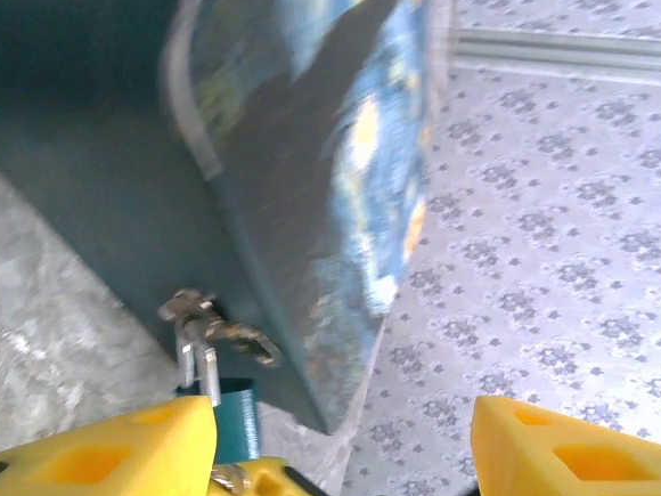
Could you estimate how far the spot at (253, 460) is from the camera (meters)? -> 0.135 meters
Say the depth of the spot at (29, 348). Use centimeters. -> 13.2 centimeters
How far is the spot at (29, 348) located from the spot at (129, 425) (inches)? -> 3.1 inches
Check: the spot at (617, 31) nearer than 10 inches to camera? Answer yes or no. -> No
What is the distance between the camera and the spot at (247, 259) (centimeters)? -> 9.7 centimeters
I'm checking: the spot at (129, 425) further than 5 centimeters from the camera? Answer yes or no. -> Yes
